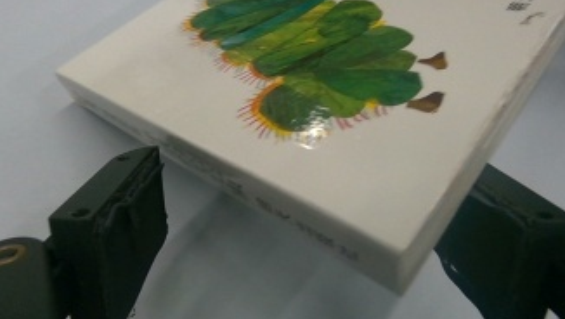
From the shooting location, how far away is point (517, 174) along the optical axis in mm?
156

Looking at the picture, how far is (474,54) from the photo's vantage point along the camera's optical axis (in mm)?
94

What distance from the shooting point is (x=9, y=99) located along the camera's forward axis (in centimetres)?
13.5

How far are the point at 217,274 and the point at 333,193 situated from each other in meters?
0.063

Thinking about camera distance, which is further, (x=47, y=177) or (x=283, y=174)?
(x=47, y=177)

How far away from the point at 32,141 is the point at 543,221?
0.150 meters

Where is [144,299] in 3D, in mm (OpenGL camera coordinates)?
(-43, -44, -114)

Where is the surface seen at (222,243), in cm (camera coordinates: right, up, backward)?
(-2.0, -2.8, -12.5)

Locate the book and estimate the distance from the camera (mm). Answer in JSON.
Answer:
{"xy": [319, 80], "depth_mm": 97}

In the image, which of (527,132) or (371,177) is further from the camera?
(527,132)

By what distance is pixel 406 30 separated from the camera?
0.103 metres

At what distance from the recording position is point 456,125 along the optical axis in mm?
82

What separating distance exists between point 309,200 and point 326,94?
3.0 cm

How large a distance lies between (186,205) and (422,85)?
8.4 centimetres

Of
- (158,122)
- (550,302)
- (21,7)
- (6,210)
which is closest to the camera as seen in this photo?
(550,302)

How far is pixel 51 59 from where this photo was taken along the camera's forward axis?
0.475 ft

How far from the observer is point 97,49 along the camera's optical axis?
0.126 metres

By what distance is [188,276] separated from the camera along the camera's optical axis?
11.9 cm
